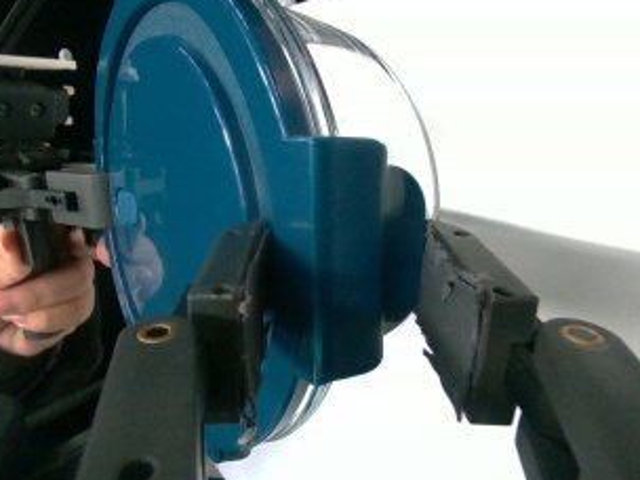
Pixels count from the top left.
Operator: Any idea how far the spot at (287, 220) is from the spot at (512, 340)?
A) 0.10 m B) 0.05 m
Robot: B
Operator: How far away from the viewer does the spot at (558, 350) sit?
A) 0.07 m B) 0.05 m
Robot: A
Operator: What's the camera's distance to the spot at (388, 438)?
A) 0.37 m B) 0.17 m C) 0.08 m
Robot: A
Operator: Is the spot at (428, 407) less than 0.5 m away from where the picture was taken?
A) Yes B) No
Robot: A
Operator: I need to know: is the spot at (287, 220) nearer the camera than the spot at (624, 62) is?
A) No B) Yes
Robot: B
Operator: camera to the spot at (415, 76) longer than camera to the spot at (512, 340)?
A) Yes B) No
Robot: A
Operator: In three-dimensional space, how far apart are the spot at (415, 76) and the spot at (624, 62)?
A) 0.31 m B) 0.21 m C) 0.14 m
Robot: B
